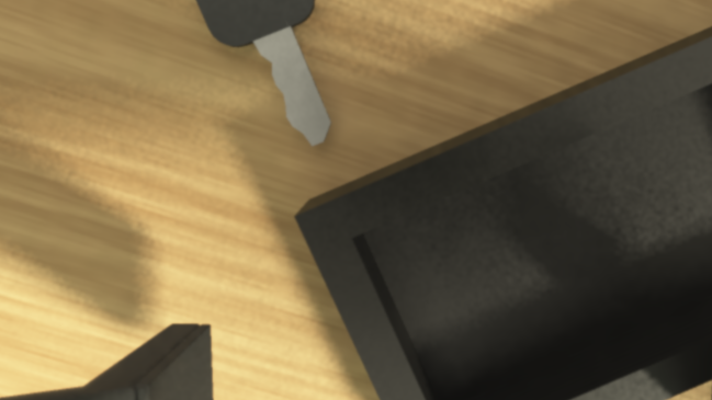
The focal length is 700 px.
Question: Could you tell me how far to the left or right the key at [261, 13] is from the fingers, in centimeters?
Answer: 3.9cm to the left, more or less.

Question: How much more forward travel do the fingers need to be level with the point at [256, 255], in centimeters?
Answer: 2.1cm or so.

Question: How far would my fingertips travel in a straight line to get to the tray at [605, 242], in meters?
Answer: It's 0.043m.

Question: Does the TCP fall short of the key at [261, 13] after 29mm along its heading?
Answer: No

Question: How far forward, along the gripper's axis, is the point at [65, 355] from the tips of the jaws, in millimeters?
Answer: About 19mm, forward only.

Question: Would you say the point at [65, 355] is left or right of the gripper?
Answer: From what I can see, left.

